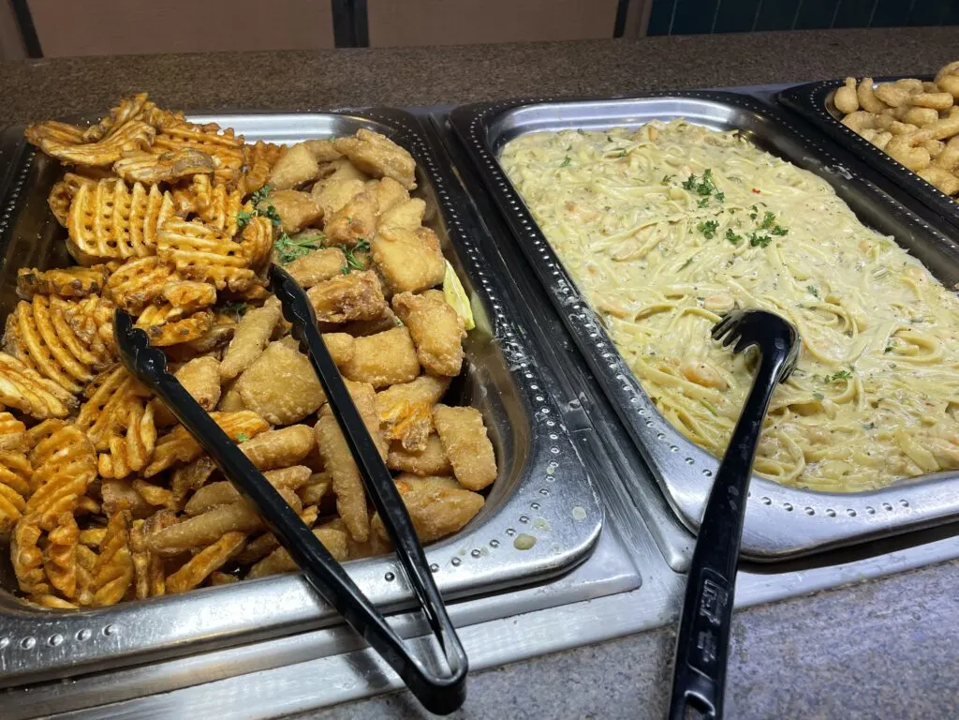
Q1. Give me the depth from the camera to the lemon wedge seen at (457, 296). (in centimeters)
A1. 49.7 centimeters.

